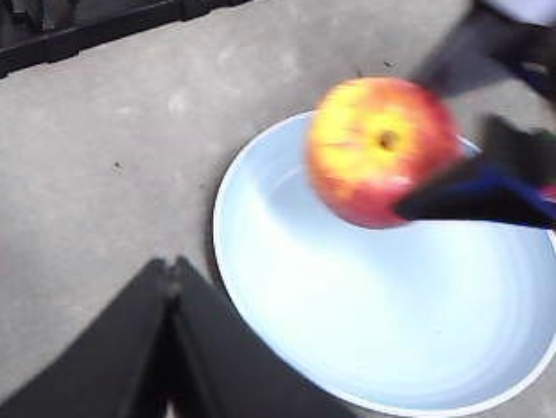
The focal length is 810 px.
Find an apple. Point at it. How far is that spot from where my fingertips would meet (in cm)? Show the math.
Where the fingertips would meet: at (174, 314), depth ≈ 12.3 cm
Apple: at (382, 131), depth ≈ 37.0 cm
Forward = object depth - fingertip depth = 37.0 - 12.3 = 24.7 cm
Right of the fingertips ≈ 9.7 cm
Down from the fingertips ≈ -2.4 cm
Distance = √(forward² + right² + down²) = √(24.7² + 9.7² + (-2.4)²) = 26.6 cm
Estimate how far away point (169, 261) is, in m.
0.471
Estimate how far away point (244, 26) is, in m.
0.600
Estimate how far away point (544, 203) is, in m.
0.330
